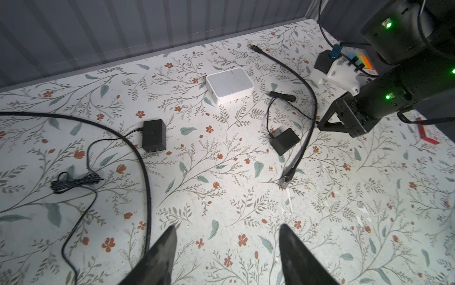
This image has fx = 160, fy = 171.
Estimate the black adapter at (154, 129)'s real width, not how big it looks in the image.
Roughly 3.9cm.
